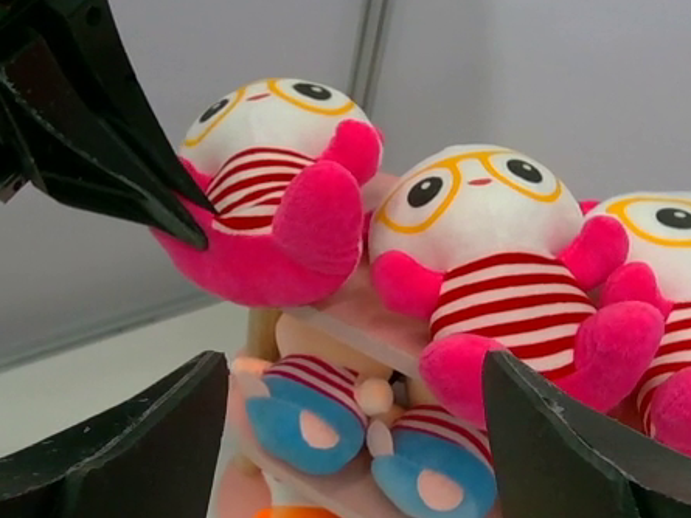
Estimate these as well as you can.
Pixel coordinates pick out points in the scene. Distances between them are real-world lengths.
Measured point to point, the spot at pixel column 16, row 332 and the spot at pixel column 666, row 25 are 32 in apart.
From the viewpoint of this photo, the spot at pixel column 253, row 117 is 14 in away.
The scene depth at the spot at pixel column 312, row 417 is 16 in.
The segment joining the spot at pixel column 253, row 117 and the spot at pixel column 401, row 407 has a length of 9 in.
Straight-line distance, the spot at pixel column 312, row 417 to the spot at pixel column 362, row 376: 2 in.
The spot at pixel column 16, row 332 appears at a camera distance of 31 in.
